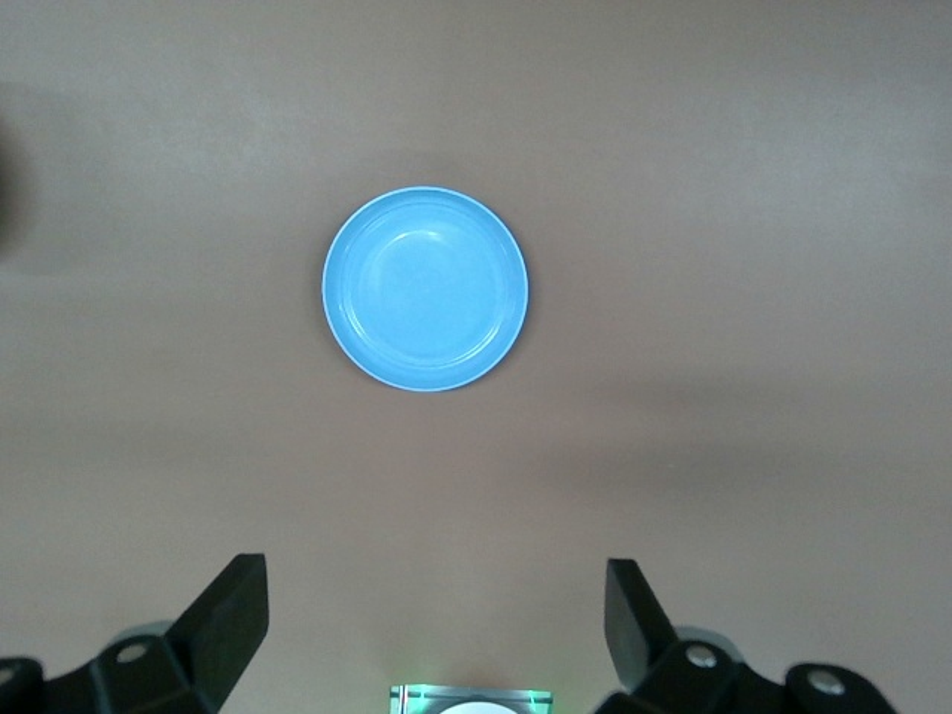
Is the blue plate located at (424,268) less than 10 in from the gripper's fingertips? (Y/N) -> N
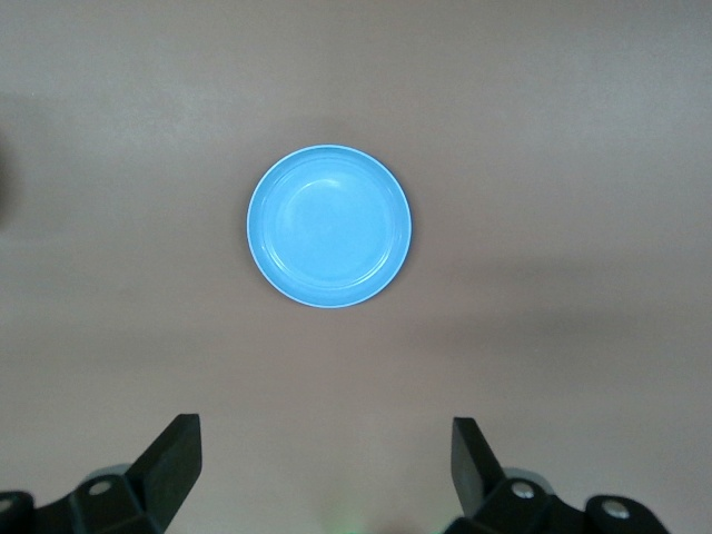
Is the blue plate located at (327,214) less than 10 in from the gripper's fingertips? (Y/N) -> N
